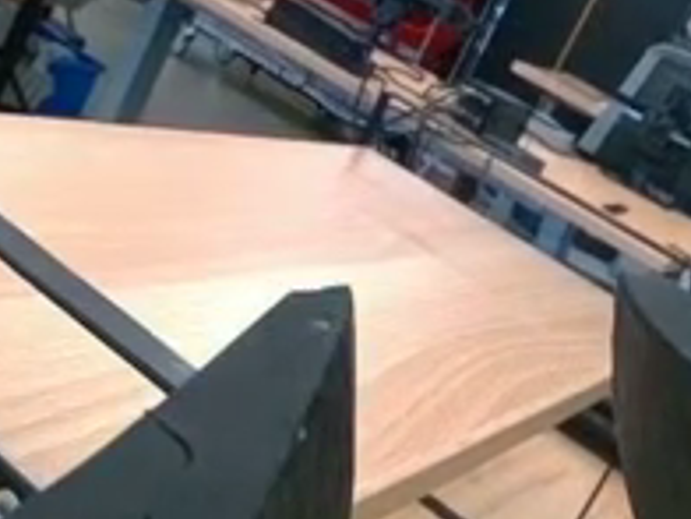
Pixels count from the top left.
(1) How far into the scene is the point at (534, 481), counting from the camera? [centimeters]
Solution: 70.3
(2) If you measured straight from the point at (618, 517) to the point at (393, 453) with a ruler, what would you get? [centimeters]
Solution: 46.5
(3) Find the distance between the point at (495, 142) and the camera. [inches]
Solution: 88.8
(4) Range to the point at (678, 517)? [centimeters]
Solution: 8.8
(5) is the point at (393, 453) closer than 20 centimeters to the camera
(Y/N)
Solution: N.
